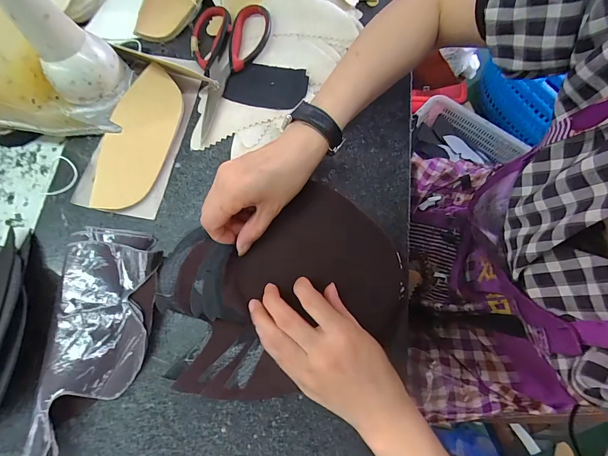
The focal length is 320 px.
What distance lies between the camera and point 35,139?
0.40 meters

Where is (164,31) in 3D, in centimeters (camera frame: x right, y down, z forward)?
(-17.2, -24.3, 39.8)

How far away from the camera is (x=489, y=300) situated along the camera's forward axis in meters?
0.40

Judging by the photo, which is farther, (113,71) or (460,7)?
(113,71)

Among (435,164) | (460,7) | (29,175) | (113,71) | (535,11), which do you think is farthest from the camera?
(435,164)

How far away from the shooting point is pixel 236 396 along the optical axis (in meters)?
0.28

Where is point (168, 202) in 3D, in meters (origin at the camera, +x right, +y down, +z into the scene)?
(-0.148, -0.027, 0.351)

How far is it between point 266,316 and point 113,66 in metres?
0.29

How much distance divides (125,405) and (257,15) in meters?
0.45

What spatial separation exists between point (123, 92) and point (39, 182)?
15.9 centimetres

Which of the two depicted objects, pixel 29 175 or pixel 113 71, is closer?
pixel 113 71

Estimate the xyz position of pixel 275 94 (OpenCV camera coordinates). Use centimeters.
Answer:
(-3.3, -15.5, 37.5)

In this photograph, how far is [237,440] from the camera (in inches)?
11.26

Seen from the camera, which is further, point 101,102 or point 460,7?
point 101,102

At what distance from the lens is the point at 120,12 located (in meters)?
0.41

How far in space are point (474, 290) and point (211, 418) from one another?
33.8 cm

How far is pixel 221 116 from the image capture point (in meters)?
0.37

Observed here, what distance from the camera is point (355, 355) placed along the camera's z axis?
250 millimetres

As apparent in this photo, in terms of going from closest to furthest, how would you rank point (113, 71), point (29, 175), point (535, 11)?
point (535, 11)
point (113, 71)
point (29, 175)

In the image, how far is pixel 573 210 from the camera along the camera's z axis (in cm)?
23.3

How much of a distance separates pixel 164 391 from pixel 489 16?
1.375ft

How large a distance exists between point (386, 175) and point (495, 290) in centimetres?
20.3

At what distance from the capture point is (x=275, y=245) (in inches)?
12.01
